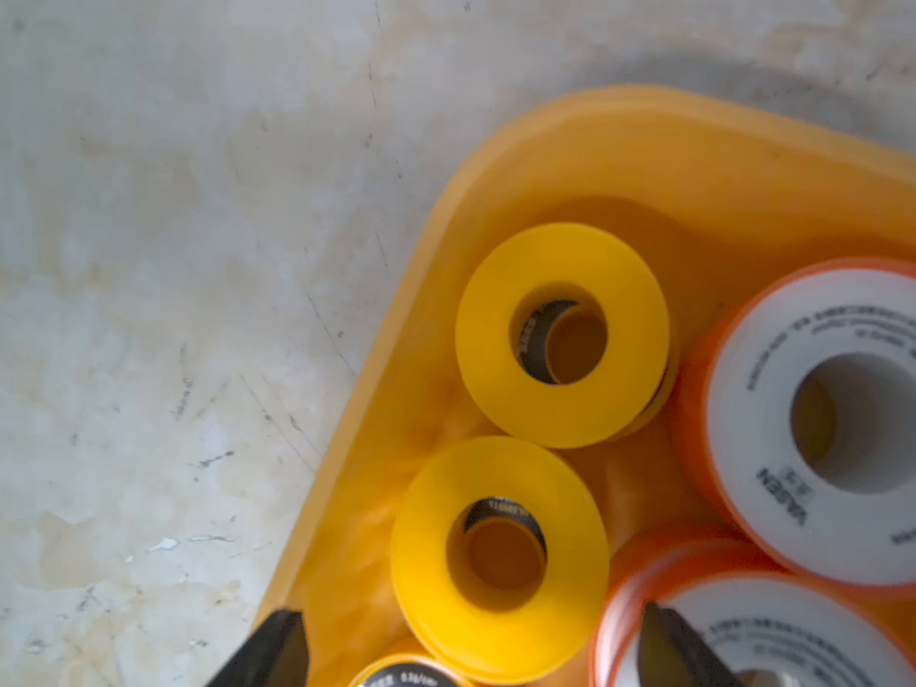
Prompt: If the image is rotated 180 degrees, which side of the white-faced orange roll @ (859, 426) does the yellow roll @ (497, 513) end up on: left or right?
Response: Right

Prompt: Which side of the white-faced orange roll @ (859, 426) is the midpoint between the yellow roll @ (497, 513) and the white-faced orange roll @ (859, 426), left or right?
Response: Left

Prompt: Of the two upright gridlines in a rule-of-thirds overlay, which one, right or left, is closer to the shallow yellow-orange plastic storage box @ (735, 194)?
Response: Right

